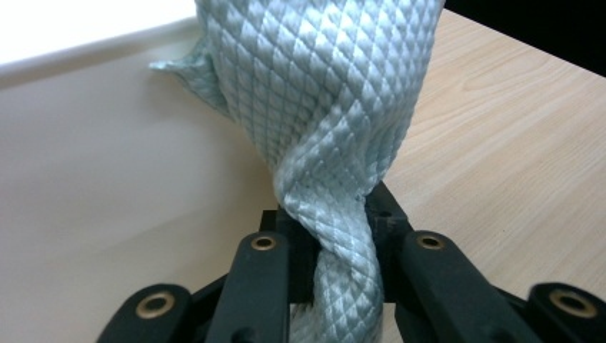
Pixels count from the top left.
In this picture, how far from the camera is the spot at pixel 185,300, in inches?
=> It's about 2.3in away.
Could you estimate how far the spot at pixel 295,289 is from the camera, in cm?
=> About 7.8cm.
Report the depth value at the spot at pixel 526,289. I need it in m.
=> Looks like 0.172m.
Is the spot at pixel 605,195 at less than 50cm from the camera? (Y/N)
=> Y
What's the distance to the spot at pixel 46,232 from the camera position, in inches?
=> It's roughly 7.0in from the lens.
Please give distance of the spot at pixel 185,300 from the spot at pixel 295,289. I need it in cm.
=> Approximately 2.9cm.
